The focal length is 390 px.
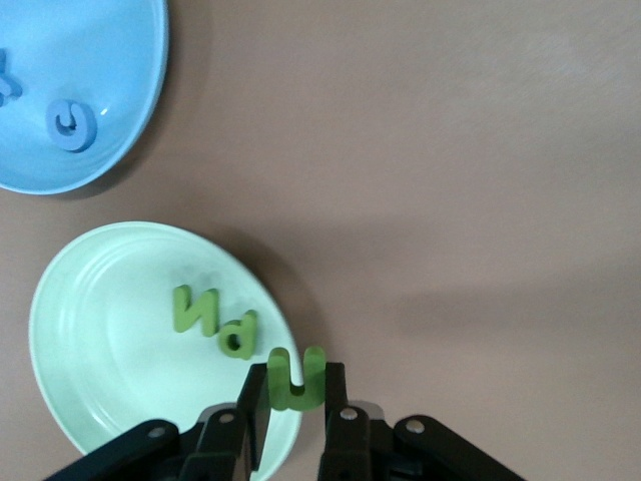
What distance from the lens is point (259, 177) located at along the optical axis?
0.239m

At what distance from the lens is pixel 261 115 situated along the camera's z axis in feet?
0.759

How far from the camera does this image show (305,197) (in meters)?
0.235

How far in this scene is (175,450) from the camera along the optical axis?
0.107 m

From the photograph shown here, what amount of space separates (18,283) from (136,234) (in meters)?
0.138

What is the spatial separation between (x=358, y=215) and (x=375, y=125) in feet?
0.171

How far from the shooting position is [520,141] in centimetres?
20.3

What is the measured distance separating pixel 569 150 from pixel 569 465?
185 millimetres

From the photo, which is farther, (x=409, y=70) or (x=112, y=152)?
(x=112, y=152)

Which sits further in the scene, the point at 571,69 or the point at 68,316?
the point at 68,316

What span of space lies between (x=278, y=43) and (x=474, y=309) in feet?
0.625

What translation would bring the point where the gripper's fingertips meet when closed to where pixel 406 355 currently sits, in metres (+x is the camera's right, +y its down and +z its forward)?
(0.063, 0.010, 0.076)

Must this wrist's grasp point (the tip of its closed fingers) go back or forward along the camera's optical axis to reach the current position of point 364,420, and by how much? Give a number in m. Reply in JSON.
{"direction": "back", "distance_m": 0.050}

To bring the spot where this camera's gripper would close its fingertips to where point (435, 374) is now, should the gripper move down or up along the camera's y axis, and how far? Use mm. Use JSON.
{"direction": "down", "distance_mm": 22}

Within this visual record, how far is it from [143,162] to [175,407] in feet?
0.581

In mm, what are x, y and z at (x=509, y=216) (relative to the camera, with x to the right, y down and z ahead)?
(102, -14, 211)

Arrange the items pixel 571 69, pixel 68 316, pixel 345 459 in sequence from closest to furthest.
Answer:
pixel 345 459 < pixel 571 69 < pixel 68 316

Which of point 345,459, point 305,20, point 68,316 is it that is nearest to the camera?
point 345,459

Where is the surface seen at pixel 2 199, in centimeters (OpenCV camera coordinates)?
(-24.0, -3.2, 28.8)

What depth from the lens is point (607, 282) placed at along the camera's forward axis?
0.207m

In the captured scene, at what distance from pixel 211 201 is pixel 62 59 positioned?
0.134m

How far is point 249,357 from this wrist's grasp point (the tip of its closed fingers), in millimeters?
96

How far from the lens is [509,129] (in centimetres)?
20.3

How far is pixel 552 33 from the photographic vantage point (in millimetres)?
191

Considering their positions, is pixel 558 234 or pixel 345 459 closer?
pixel 345 459

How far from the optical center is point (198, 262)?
252 millimetres

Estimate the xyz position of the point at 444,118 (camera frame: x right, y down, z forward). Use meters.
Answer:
(0.066, -0.067, 0.209)
